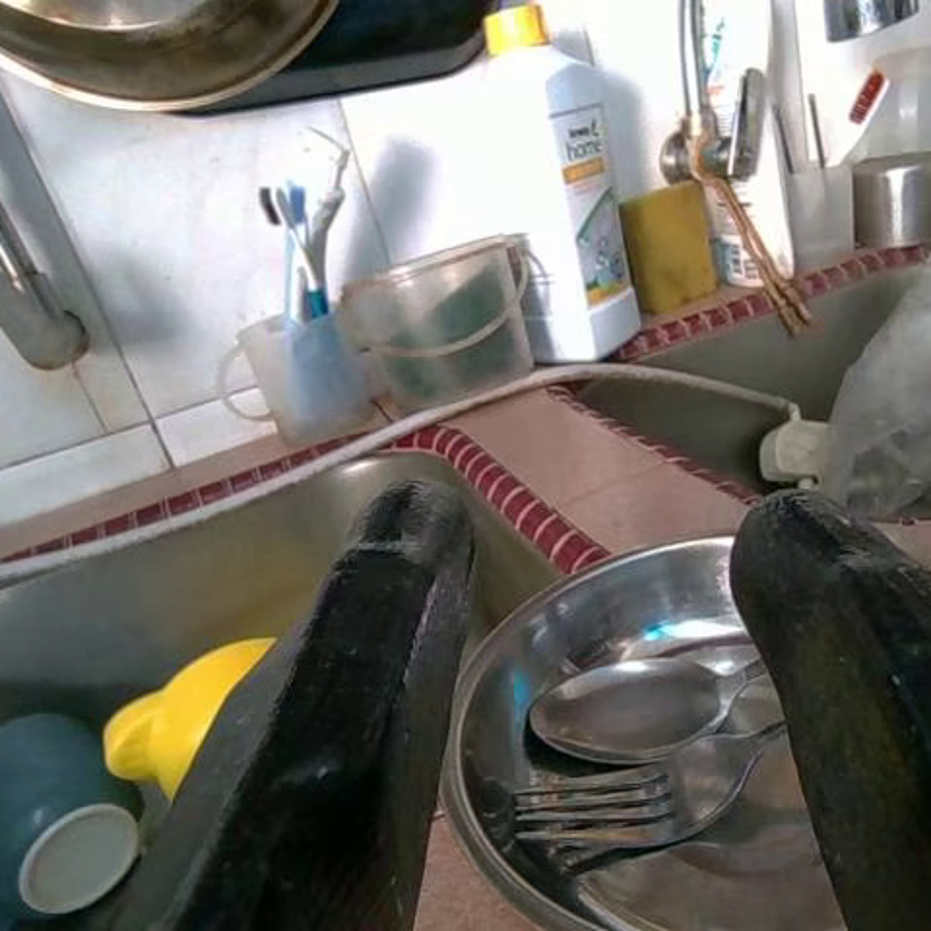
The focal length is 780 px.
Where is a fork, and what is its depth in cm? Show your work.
Position in the image: (594, 800)
Endpoints: (517, 837), (748, 773)
Apparent size = √((748 - 517)² + (837 - 773)²) = 240 px
Actual size ≈ 5.6 cm
Depth = focal length × actual size / apparent size = 780 × 5.6 / 240 = 18.2 cm
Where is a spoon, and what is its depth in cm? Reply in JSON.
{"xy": [625, 705], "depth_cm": 21.0}
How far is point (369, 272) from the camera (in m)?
0.553
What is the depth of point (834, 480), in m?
0.549
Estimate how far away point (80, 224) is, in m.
0.475
